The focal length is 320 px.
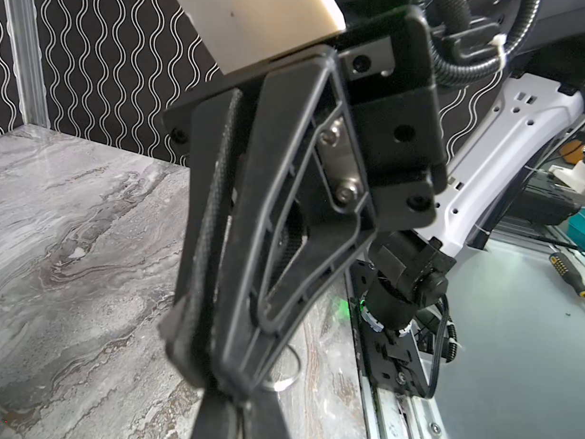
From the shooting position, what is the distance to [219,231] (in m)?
0.086

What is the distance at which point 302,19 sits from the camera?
0.097 m

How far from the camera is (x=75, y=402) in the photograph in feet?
0.994

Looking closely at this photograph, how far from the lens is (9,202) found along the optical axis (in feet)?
1.462

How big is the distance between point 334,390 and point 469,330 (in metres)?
0.256

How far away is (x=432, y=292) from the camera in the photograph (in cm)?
41.1

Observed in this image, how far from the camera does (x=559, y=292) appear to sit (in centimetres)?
69.0

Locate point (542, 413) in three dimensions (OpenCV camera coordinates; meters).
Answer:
(0.295, 0.215, 0.473)

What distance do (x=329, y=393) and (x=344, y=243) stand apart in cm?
34.0

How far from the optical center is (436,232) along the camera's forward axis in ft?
1.282

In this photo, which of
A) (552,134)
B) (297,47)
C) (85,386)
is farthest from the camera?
(552,134)

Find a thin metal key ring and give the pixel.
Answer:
(290,373)

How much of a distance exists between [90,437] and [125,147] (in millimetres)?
590

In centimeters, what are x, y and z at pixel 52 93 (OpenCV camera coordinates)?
(-56.0, -27.2, 64.4)

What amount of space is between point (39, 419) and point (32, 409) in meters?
0.012

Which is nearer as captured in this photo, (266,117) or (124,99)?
(266,117)

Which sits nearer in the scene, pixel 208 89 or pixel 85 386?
pixel 208 89

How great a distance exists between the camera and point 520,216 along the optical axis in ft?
2.910
